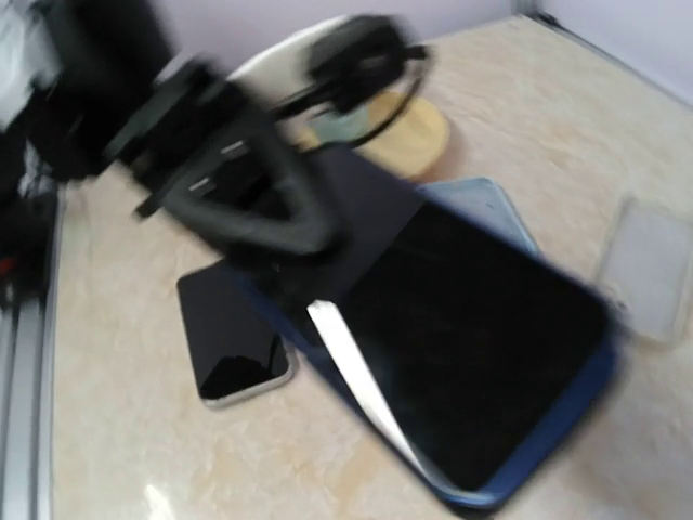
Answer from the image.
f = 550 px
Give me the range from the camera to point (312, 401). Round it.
38 centimetres
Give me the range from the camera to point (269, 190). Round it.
24 centimetres
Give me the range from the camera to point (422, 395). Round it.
15 centimetres
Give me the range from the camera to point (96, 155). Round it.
32 centimetres
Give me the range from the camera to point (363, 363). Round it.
17 centimetres
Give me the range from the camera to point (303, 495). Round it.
33 centimetres
